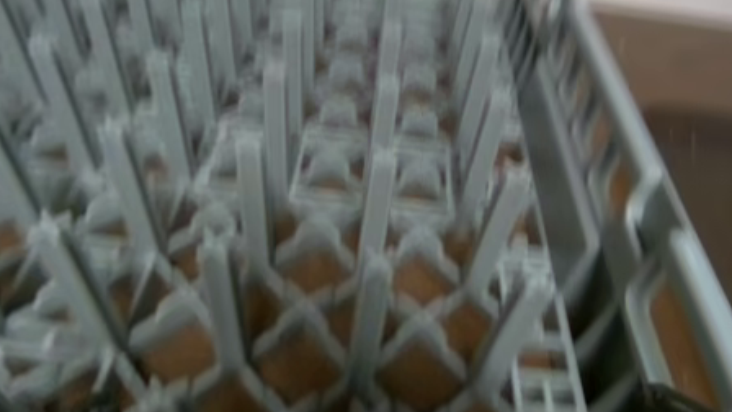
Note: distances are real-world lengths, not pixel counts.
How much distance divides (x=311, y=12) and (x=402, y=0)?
0.121 meters

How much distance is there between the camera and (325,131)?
343mm

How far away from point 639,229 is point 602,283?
0.034 meters

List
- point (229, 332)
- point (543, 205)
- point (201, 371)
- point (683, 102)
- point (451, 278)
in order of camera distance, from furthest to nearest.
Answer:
point (683, 102), point (543, 205), point (451, 278), point (201, 371), point (229, 332)

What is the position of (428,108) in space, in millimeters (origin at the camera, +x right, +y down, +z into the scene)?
(43, -66, 366)

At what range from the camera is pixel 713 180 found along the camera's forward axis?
0.366m

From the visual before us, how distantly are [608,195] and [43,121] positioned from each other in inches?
12.79

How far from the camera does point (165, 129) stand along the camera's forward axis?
277mm

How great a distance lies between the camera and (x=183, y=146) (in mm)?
282

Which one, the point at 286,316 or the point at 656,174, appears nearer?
the point at 656,174

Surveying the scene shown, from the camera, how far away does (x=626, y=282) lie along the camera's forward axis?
209 millimetres

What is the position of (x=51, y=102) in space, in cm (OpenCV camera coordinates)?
(-15.9, -5.2, 27.0)

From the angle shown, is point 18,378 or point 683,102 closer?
point 18,378

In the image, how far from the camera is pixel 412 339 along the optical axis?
0.813 feet

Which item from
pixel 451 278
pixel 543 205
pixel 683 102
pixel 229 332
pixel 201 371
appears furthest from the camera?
pixel 683 102

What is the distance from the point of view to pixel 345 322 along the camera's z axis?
0.258m

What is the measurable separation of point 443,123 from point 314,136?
0.294ft

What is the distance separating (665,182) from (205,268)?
17.4cm

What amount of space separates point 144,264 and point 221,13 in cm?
17.6

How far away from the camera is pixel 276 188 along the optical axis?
0.295 meters

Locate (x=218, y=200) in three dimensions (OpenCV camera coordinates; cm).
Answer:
(-8.1, -0.3, 29.1)

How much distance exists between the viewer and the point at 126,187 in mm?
224

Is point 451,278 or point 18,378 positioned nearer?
point 18,378
